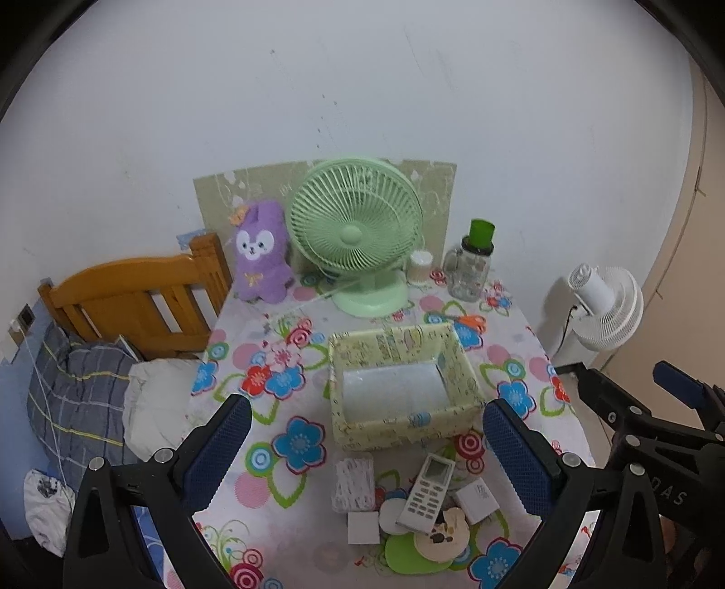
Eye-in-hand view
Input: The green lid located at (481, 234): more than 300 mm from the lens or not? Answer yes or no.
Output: yes
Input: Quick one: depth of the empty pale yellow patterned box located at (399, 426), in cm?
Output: about 31.3 cm
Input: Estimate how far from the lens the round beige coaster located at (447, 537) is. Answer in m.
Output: about 0.262 m
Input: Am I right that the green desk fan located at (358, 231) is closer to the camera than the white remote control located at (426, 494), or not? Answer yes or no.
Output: no
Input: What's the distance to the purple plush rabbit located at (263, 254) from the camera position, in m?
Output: about 0.550 m
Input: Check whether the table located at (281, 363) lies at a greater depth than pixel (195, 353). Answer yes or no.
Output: no
